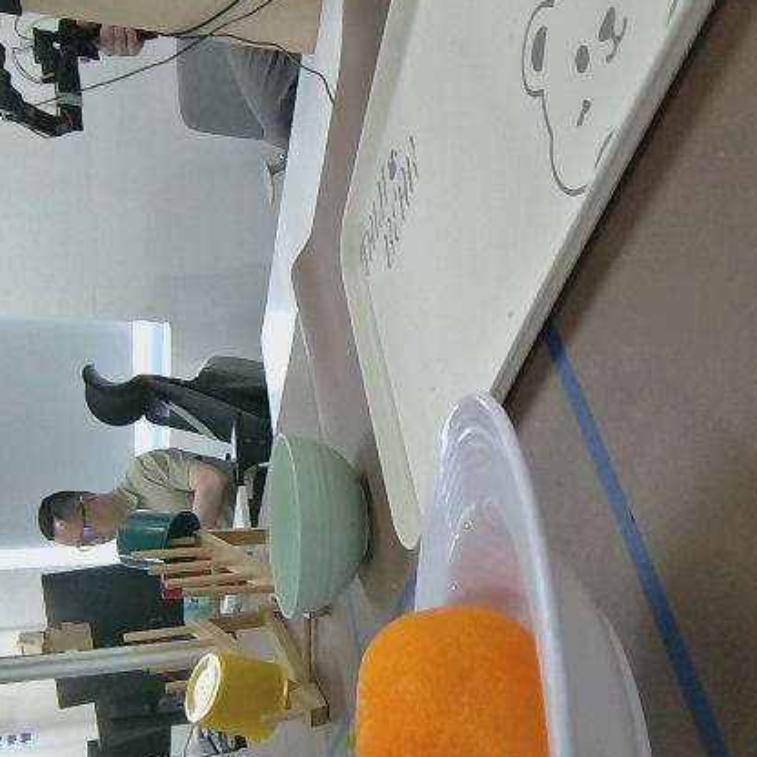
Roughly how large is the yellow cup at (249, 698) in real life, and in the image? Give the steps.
True size: about 8.9 cm
Endpoints: (190, 683), (284, 707)
Apparent size = sqrt((284 - 190)^2 + (707 - 683)^2) = 97 px
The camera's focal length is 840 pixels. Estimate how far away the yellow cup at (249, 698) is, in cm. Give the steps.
Depth = focal length * true size / apparent size = 840 * 8.9 / 97 = 77.1 cm
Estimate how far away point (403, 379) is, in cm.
51.7
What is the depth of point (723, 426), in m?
0.244
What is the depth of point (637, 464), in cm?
28.6
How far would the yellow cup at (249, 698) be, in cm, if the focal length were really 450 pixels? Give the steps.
Depth = focal length * true size / apparent size = 450 * 8.9 / 97 = 41.3 cm
